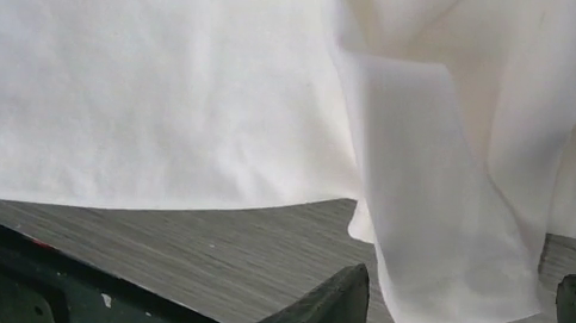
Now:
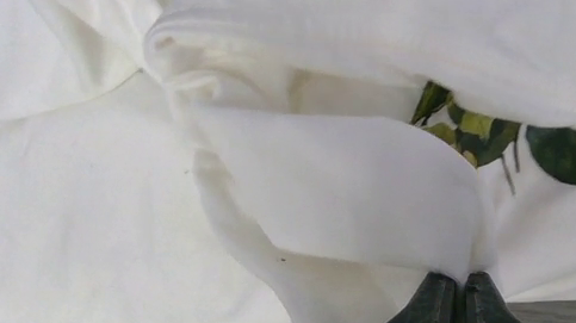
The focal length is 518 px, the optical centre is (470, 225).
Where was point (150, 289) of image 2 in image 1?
[318, 129]
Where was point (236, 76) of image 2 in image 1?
out of view
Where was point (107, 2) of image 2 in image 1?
out of view
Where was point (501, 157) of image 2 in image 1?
out of view
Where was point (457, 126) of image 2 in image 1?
out of view
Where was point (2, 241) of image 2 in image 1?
[171, 40]
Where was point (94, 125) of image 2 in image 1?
out of view
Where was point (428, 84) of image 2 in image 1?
out of view
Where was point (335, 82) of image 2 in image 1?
out of view
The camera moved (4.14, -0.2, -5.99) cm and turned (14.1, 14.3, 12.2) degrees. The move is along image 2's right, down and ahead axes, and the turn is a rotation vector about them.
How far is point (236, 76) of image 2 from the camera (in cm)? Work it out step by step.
Match in image 1: out of view, so can't triangulate
Depth by eye ~ 17.3 cm
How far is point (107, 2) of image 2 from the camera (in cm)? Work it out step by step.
Match in image 1: out of view, so can't triangulate
Depth by eye ~ 18.2 cm
